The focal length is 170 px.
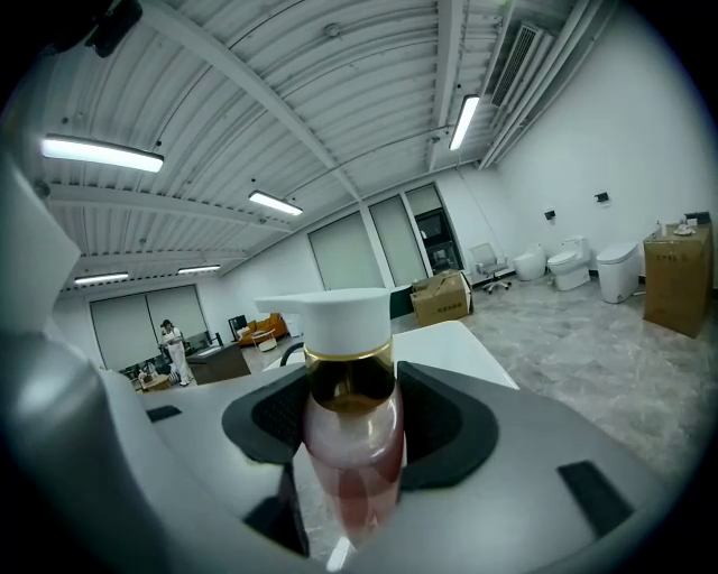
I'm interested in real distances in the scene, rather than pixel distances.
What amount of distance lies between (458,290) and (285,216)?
12.549 ft

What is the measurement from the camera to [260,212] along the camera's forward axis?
3.00m

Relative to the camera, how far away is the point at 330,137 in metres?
1.82

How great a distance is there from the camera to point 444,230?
3562 millimetres

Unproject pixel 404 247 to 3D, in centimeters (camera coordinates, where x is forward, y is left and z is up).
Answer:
(381.4, -107.8, 89.3)

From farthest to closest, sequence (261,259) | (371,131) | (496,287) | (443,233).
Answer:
(261,259), (443,233), (496,287), (371,131)

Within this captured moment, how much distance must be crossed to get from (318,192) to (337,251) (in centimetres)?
155.6

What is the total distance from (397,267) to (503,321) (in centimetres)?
255.6

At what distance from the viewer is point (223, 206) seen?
2283 millimetres

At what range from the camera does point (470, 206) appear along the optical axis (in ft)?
10.38

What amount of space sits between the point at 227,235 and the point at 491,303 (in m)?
5.44

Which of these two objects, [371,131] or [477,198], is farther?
[477,198]

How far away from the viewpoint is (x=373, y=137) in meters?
2.02

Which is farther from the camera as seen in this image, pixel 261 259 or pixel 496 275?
pixel 261 259

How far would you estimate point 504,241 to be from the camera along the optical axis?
9.858 feet

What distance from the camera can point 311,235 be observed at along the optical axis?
4420 mm

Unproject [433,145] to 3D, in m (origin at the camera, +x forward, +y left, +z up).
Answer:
(2.202, -1.256, 2.341)

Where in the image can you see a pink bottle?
[349,436]
